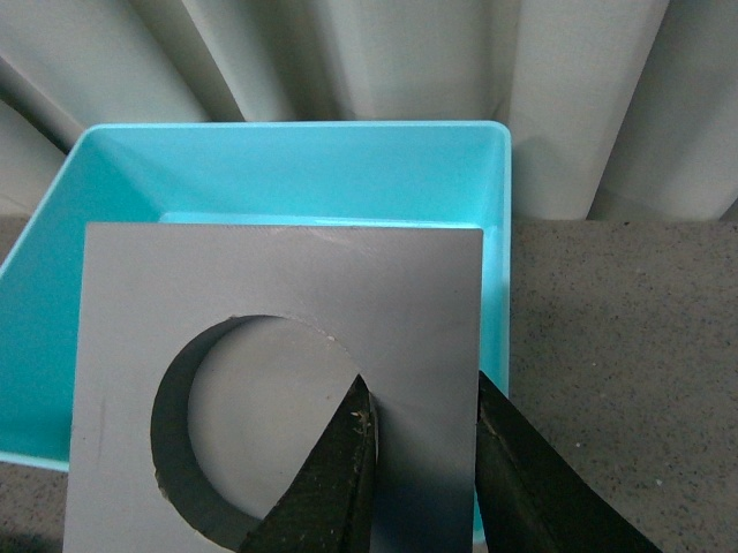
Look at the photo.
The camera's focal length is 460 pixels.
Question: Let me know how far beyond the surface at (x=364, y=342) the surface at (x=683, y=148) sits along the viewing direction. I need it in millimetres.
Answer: 227

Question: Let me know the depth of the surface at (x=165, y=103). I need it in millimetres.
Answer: 329

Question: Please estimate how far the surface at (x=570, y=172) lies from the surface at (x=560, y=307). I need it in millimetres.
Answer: 97

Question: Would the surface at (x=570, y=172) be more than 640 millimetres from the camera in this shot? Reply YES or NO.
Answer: NO

